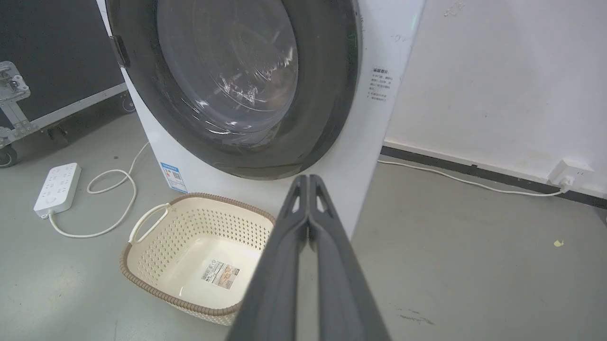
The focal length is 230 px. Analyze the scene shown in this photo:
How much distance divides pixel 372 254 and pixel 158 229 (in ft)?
1.83

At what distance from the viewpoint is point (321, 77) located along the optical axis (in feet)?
1.09

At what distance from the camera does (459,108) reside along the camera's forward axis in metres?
0.80

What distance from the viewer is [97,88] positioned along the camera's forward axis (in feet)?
3.33

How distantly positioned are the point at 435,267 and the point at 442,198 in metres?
0.29

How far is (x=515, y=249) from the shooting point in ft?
2.19

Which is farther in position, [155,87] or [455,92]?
[455,92]

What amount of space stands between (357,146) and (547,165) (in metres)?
0.88

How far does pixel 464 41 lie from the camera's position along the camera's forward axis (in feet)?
2.26

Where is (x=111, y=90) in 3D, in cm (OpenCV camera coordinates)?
(-90.9, -37.3, 107.2)

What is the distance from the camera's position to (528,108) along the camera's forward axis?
2.378 feet

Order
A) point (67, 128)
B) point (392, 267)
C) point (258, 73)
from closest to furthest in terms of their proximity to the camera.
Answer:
point (258, 73) < point (392, 267) < point (67, 128)

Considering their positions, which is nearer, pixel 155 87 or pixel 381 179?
pixel 155 87

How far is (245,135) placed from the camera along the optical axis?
48.9 centimetres

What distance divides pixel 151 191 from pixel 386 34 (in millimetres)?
848

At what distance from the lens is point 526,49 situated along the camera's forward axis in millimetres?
643

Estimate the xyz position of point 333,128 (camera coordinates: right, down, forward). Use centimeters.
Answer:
(4.8, -6.2, 35.8)
